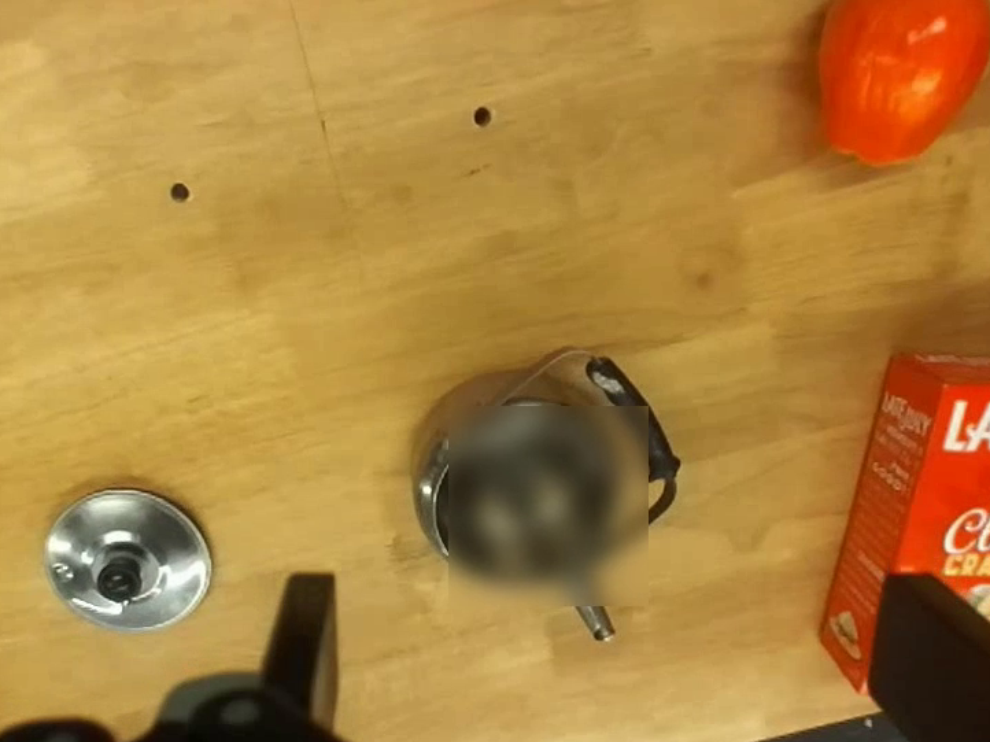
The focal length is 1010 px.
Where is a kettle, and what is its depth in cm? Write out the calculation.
Location: (542, 450)
Edges: (493, 577), (607, 358)
Size in pixels = √((607 − 493)² + (577 − 358)²) = 247 px
Physical size ≈ 13.3 cm
Depth = focal length × physical size / size in pixels = 1010 × 13.3 / 247 = 54.4 cm
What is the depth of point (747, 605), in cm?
64.8
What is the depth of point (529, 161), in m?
0.52
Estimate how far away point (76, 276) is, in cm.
52.8
